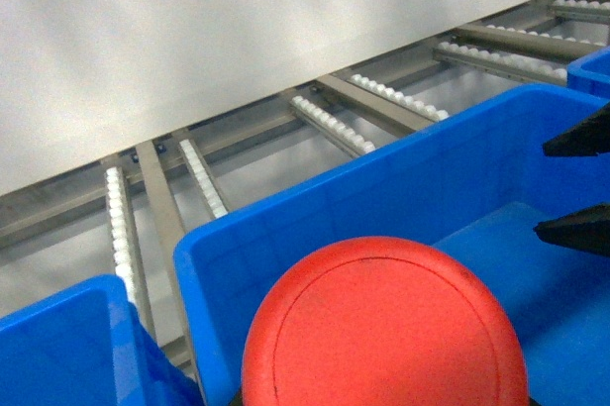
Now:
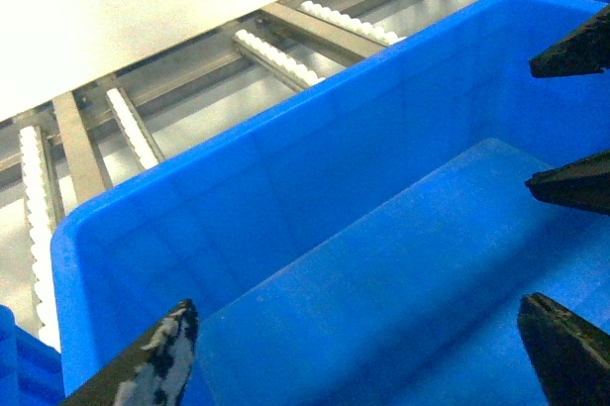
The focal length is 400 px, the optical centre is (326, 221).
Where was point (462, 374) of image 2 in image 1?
hidden
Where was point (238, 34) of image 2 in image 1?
[294, 99]
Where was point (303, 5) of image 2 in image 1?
[352, 77]
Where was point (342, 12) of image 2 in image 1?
[386, 85]
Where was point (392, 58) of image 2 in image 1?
[436, 133]
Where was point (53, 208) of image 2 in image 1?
[131, 236]
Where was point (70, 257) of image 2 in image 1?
[189, 267]
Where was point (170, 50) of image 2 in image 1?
[236, 109]
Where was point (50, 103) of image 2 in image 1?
[133, 149]
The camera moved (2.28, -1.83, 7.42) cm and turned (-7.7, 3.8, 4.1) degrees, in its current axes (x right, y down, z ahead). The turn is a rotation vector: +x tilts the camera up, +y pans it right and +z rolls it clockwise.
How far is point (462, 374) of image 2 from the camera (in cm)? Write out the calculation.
In image 1: hidden, so can't triangulate
Depth ≈ 30.2 cm
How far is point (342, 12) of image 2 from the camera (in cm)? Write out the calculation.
In image 1: (386, 85)
Lens distortion: small
Corrected for the turn = (386, 85) rotated by (7.7, -3.8, -4.1) degrees = (349, 20)
Disparity in y = 20 - 12 = 8 px, too small to triangulate
Depth ≈ 93.6 cm
